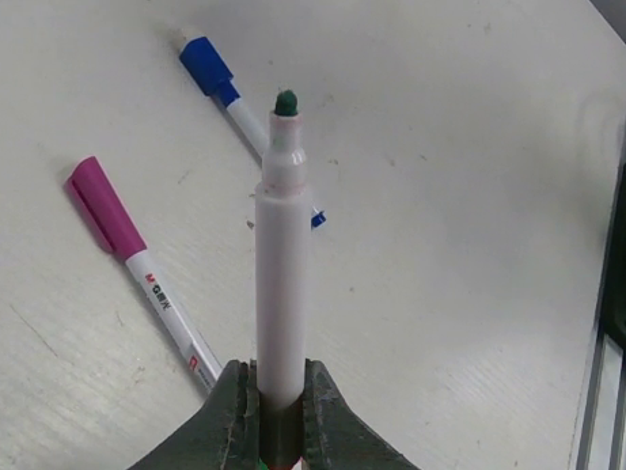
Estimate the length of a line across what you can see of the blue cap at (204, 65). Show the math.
Physical span ≈ 3.2 cm
Opposite edges: (189, 43), (230, 102)
Span in pixels = √((230 - 189)² + (102 - 43)²) = 72 px
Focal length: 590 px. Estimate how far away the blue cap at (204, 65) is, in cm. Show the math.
Distance = focal length × physical span / span in pixels = 590 × 3.2 / 72 = 26.2 cm
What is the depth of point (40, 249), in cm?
21.6
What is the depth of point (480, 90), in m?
0.417
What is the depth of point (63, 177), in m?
0.230
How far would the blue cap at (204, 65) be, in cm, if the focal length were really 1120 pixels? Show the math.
Distance = focal length × physical span / span in pixels = 1120 × 3.2 / 72 = 49.8 cm
